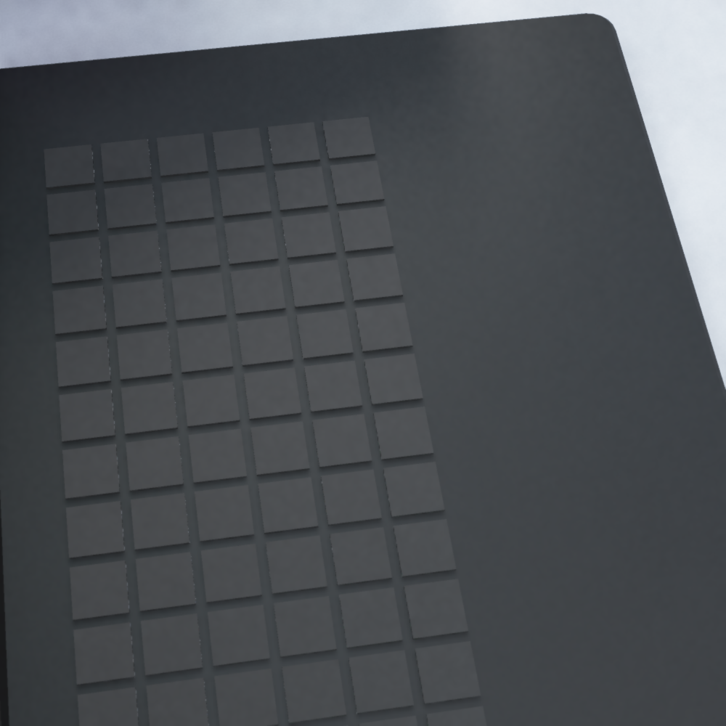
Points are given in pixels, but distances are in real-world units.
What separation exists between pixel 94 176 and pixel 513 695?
0.220 meters

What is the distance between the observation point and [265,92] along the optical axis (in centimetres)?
52.3

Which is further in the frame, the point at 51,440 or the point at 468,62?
the point at 468,62

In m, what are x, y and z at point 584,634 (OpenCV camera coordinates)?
(0.064, 0.078, 0.430)

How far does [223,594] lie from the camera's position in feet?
1.415

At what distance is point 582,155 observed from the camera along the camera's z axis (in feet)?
1.687

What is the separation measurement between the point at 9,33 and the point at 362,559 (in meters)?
0.246

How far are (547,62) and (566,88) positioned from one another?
0.013 m

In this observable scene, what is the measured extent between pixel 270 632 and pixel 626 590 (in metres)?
0.104

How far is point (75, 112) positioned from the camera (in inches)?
20.32

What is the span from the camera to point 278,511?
0.445 metres

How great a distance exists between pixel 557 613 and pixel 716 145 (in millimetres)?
193

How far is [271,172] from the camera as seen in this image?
0.506 m

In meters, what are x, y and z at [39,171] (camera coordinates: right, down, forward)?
(-0.109, -0.064, 0.503)

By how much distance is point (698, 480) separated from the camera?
0.455m

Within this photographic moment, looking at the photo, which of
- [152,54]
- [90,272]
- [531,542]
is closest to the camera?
[531,542]

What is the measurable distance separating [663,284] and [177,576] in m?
0.184

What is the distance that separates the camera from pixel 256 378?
466 mm

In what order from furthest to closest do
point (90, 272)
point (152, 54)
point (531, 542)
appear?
point (152, 54)
point (90, 272)
point (531, 542)

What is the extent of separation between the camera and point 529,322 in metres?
0.481

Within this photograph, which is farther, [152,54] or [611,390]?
[152,54]

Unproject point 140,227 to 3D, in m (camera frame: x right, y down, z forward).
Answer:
(-0.073, -0.045, 0.494)
